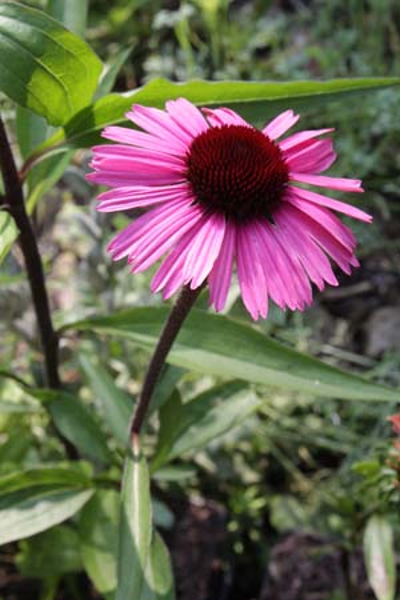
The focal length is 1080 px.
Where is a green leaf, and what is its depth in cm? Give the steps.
Position in the image: (202, 419)
Opposite edges: (152, 460), (251, 391)
Size in the image = √((251 − 152)² + (460 − 391)²) = 121 px
True size ≈ 5.3 cm
Depth = focal length × true size ÷ size in the image = 1080 × 5.3 ÷ 121 = 47.3 cm
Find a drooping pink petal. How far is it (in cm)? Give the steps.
Position in the image: (142, 196)
Opposite edges: (99, 202), (190, 191)
Size in the image = √((190 − 99)² + (202 − 191)²) = 92 px
True size ≈ 3.0 cm
Depth = focal length × true size ÷ size in the image = 1080 × 3.0 ÷ 92 = 35.2 cm
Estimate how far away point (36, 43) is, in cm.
35.6
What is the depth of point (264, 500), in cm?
62.4
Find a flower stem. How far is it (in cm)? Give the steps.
Position in the image: (162, 356)
Opposite edges: (132, 446), (188, 287)
Size in the image = √((188 − 132)² + (446 − 287)²) = 169 px
True size ≈ 5.8 cm
Depth = focal length × true size ÷ size in the image = 1080 × 5.8 ÷ 169 = 37.1 cm
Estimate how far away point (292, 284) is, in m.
0.34
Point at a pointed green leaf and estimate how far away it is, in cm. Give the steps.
Position in the image: (108, 399)
Opposite edges: (84, 355), (127, 440)
Size in the image = √((127 − 84)² + (440 − 355)²) = 95 px
True size ≈ 4.3 cm
Depth = focal length × true size ÷ size in the image = 1080 × 4.3 ÷ 95 = 48.9 cm
